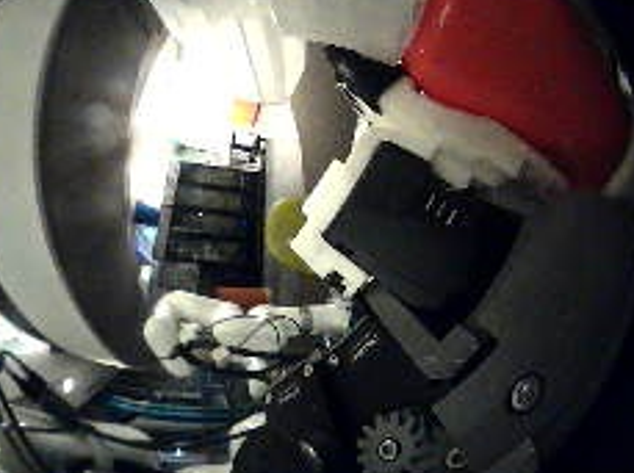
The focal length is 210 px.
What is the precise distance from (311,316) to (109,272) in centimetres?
280.0

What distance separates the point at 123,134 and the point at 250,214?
2.59m

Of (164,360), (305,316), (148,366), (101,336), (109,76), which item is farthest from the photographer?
(148,366)

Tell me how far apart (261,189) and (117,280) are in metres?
2.96

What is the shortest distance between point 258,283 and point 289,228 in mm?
2831

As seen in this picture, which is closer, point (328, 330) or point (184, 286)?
point (328, 330)

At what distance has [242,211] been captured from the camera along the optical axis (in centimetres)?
378.4

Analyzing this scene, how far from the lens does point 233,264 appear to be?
3.61 metres

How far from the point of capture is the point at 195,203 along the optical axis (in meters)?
3.42

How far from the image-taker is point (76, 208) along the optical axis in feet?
3.54

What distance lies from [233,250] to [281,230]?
288.6cm

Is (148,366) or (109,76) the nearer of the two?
(109,76)

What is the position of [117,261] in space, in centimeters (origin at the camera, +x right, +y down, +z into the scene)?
(-263.4, 46.7, 205.9)

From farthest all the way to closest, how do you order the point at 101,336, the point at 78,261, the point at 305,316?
the point at 101,336 → the point at 78,261 → the point at 305,316

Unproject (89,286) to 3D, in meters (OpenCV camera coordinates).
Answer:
(-2.369, 0.689, 1.431)

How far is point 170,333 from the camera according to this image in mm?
420

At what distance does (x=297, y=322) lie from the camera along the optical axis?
0.68 metres

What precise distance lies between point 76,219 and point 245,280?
9.391 feet

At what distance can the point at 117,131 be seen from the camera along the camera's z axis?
4.748 feet

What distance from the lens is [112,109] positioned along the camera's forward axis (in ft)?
3.92

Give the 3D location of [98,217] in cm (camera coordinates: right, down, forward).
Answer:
(-231.4, -10.8, 148.4)

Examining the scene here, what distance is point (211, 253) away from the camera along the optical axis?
138.40 inches

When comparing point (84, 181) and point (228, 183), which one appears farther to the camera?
point (228, 183)
